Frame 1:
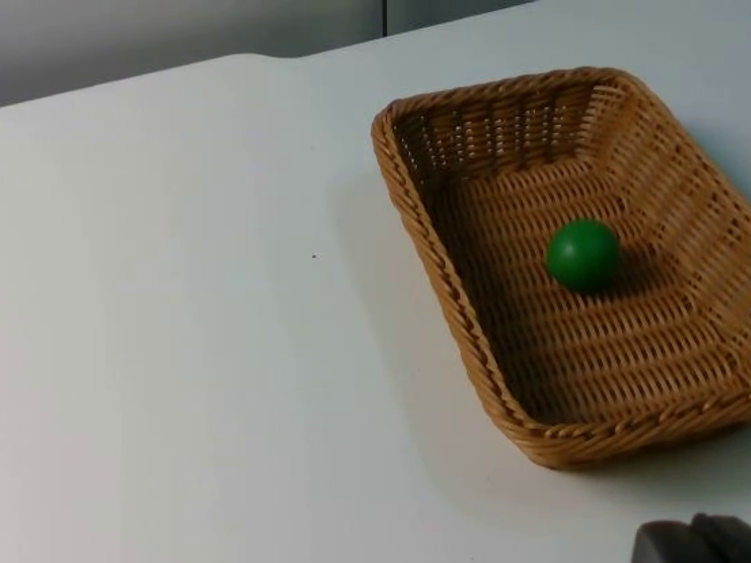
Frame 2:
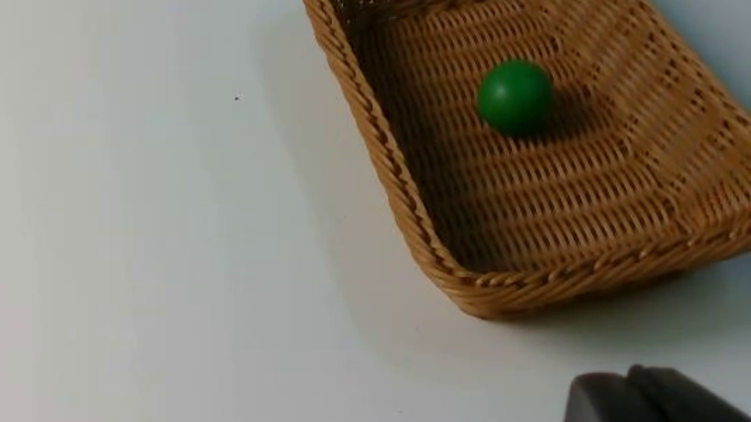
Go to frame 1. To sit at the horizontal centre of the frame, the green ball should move left.
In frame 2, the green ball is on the right.
